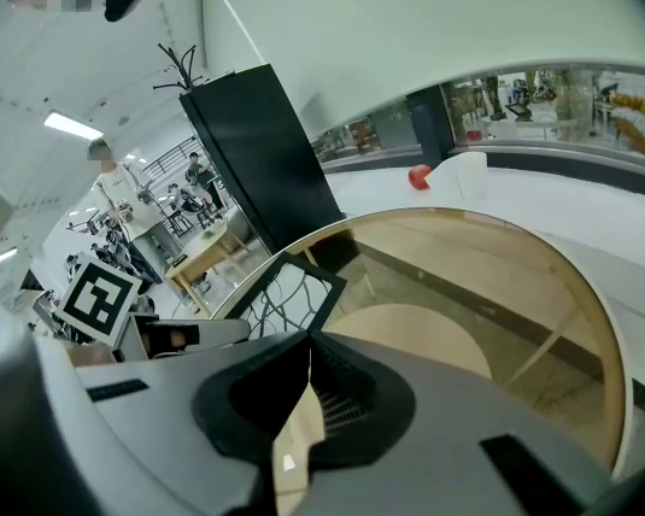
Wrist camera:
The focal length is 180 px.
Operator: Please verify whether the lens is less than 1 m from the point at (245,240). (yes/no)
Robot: No.
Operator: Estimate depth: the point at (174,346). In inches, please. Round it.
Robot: About 5 in.
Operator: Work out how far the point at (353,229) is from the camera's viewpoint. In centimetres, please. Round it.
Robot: About 44 cm.
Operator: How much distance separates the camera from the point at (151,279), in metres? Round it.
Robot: About 2.72 m.
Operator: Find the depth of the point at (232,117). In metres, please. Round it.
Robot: About 0.52 m.
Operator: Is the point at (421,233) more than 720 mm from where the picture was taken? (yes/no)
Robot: No.
